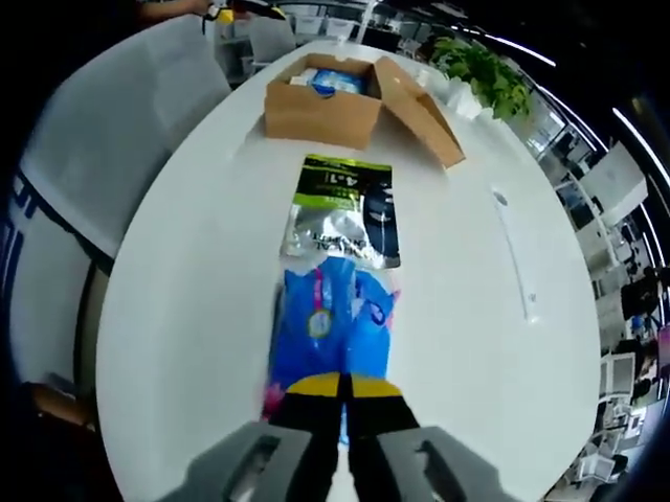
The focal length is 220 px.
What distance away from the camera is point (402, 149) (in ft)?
1.064

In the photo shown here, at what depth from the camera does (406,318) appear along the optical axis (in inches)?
8.10

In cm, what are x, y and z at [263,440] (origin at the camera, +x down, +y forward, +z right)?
(5.3, 5.0, -2.5)

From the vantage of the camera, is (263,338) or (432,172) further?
(432,172)

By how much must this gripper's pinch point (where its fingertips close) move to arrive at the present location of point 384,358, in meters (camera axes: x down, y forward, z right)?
(0.001, 0.003, 0.014)

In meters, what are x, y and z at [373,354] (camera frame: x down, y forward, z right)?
(0.051, 0.125, 0.017)

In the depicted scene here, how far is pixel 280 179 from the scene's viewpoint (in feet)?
0.786

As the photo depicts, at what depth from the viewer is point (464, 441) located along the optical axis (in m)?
0.161

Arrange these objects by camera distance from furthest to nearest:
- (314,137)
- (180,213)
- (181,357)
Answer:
(314,137), (180,213), (181,357)

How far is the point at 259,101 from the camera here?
31.6 cm

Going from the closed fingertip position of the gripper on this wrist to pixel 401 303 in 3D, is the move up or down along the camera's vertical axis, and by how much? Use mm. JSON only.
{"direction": "up", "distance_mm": 22}

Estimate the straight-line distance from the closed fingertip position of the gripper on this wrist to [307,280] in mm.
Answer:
63

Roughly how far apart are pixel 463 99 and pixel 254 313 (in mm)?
823

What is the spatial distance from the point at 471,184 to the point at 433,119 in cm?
16.7

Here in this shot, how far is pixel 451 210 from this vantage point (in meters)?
0.288

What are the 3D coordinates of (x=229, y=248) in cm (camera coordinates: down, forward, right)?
(-2.0, 19.2, -11.0)

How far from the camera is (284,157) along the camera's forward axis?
0.257 meters

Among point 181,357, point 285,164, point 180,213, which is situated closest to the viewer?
point 181,357

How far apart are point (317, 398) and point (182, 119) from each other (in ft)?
1.544

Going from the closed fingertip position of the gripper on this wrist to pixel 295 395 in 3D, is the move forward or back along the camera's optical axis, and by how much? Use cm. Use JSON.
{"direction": "back", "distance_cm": 4.2}

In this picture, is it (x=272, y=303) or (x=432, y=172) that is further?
(x=432, y=172)

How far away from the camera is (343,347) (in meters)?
0.119

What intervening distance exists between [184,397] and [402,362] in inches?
7.92

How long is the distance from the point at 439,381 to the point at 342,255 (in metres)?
0.159

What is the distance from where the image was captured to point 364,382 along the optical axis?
9.8 centimetres

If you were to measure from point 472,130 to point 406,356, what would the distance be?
0.680 metres

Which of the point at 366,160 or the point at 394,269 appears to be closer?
the point at 394,269
